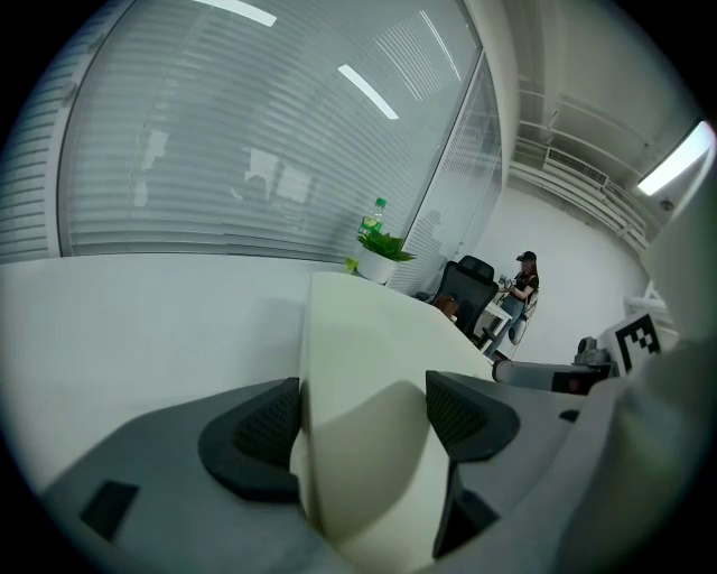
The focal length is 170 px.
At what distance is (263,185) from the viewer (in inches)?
11.87

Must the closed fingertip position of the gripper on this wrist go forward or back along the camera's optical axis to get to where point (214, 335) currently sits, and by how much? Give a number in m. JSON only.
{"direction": "forward", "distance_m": 0.047}

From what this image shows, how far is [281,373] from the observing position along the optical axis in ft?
0.537

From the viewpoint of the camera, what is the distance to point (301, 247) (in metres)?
0.458

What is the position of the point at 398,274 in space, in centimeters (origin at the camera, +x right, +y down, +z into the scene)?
(20.9, -7.8, 91.8)

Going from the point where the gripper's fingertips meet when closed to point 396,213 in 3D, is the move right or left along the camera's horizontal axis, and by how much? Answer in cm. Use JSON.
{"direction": "right", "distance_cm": 13.8}

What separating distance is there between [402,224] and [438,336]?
658 millimetres

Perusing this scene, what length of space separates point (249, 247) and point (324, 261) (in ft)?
0.780

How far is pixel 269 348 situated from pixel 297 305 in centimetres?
10.3

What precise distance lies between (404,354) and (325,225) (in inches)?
17.47

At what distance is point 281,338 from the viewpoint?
0.676 ft

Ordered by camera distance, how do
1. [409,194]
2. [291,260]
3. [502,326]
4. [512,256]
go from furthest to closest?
[512,256]
[502,326]
[409,194]
[291,260]

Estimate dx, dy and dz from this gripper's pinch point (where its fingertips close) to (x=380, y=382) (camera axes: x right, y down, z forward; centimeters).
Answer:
(0.5, 0.7, -1.0)

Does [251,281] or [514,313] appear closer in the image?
[251,281]

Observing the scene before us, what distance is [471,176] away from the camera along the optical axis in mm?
934

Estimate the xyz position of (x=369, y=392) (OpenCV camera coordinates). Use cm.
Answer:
(0.5, 6.3, 9.3)

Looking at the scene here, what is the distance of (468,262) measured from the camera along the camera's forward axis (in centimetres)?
130.4

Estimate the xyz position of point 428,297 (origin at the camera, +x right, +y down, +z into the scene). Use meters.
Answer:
(0.519, 0.072, 1.234)

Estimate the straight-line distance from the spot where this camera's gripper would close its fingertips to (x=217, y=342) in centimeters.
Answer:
17.4

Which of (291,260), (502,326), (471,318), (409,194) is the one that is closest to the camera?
(291,260)

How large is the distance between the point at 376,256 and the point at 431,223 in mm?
679

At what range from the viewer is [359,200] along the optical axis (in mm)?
501

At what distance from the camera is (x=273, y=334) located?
20.4 cm

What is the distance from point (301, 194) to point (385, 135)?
0.332 meters

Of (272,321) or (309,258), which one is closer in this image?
(272,321)

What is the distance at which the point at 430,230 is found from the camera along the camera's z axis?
91.6 cm

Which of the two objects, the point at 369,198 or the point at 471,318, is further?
the point at 471,318
